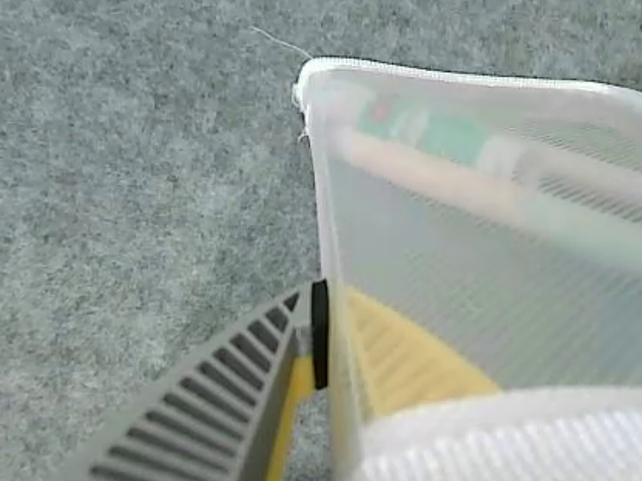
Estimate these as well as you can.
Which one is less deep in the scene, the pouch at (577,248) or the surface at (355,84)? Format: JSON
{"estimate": "pouch at (577,248)"}
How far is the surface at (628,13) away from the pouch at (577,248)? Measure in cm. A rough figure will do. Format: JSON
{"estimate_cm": 11}
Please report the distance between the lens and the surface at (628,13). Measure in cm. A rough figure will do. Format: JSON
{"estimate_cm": 25}
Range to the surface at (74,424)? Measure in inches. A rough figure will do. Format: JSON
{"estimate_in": 10}
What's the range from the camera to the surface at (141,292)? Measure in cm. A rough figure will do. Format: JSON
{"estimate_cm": 26}
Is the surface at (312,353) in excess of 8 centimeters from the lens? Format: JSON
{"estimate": true}
